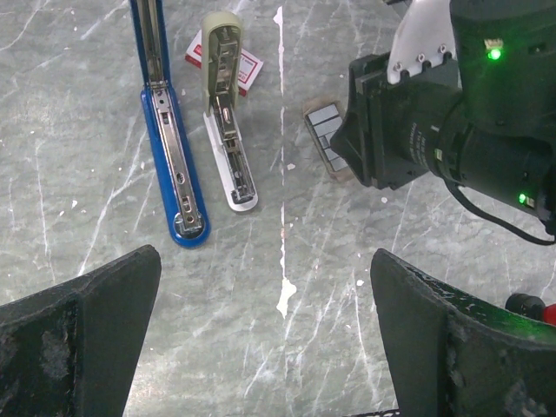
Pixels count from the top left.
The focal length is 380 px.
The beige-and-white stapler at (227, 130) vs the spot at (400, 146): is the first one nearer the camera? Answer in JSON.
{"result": false}
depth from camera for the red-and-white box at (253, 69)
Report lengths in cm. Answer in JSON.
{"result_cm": 37}
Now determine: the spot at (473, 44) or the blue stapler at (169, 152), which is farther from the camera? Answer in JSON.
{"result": "blue stapler at (169, 152)"}
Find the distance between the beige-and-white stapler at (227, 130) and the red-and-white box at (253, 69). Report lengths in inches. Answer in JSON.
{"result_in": 3}
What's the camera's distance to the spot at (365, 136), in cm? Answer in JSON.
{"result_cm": 28}
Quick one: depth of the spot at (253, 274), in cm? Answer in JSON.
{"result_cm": 37}
